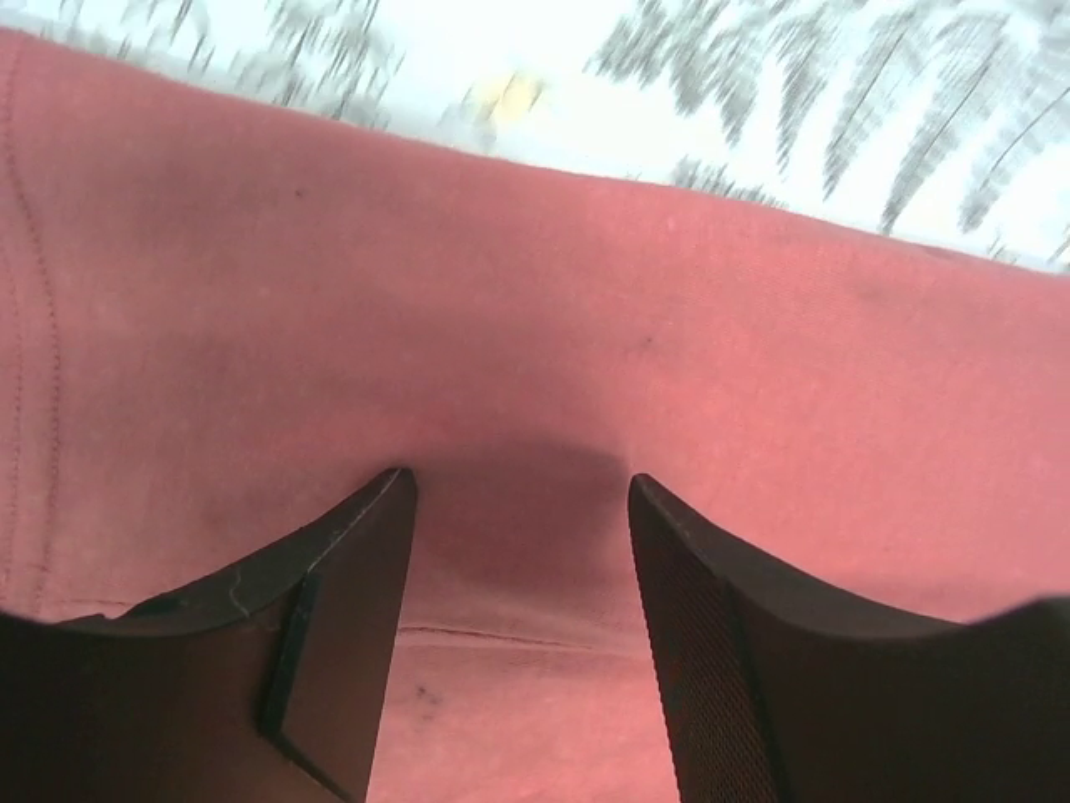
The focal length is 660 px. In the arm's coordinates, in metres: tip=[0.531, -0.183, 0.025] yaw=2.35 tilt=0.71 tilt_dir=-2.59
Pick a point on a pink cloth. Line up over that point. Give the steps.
Pink cloth: at (264, 308)
Where the gripper would land: (512, 481)
Error right in the picture ≈ -0.053 m
Error up in the picture ≈ 0.041 m
Picture right, in the arm's axes = (cos(yaw), sin(yaw)) = (cos(2.35), sin(2.35)) = (-0.703, 0.711)
Picture up, in the arm's axes = (-sin(yaw), cos(yaw)) = (-0.711, -0.703)
Move = error right × picture right + error up × picture up = -0.053 × (-0.703, 0.711) + 0.041 × (-0.711, -0.703) = (0.008, -0.067) m
Goal = tip + move = (0.531, -0.183) + (0.008, -0.067) = (0.539, -0.250) m
Distance to move = √(0.008² + (-0.067)²) = 0.067 m
Lined up before the move (within 0.02 m)? 0.067 ≥ 0.02, so no
